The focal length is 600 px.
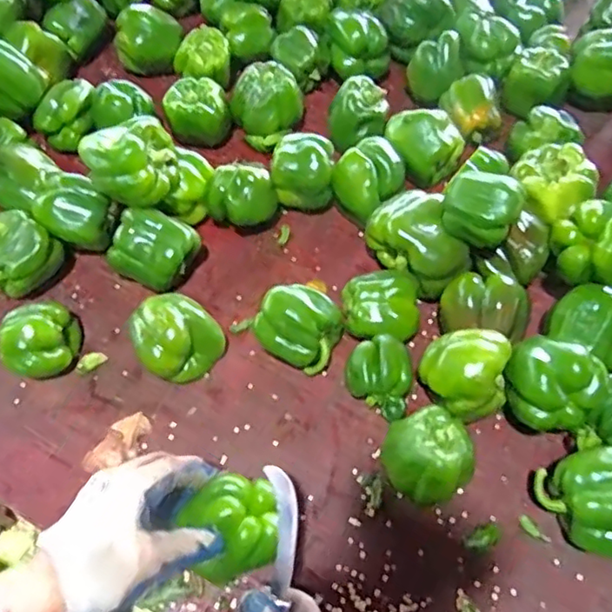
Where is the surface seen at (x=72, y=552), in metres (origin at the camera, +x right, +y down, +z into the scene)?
(-0.151, 0.160, 0.389)

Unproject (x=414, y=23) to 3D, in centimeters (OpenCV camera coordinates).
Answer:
(13.4, -35.0, 73.8)

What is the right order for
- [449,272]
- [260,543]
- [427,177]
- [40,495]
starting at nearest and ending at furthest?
[260,543] → [40,495] → [449,272] → [427,177]

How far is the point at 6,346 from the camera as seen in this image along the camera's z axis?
540mm

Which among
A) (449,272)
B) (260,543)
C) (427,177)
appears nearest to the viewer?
(260,543)

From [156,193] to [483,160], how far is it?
334 mm

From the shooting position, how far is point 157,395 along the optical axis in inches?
22.31

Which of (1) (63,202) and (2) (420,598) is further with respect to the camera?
(1) (63,202)

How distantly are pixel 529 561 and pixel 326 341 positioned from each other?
25.1 centimetres

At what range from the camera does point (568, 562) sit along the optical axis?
1.620 ft

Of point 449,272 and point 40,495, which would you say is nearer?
point 40,495

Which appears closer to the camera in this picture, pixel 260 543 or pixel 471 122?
pixel 260 543

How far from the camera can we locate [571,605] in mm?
482

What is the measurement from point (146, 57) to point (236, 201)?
0.880ft

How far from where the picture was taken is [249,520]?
44.5 cm

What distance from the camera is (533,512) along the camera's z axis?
20.21 inches

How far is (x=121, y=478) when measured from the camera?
415 mm

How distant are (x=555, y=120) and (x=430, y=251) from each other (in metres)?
0.241

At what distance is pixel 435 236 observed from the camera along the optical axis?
1.827 feet

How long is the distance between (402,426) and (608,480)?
16.1 centimetres

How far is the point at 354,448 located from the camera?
545mm

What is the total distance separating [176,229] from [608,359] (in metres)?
0.420

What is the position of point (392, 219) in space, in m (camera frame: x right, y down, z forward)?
(0.083, -0.083, 0.573)
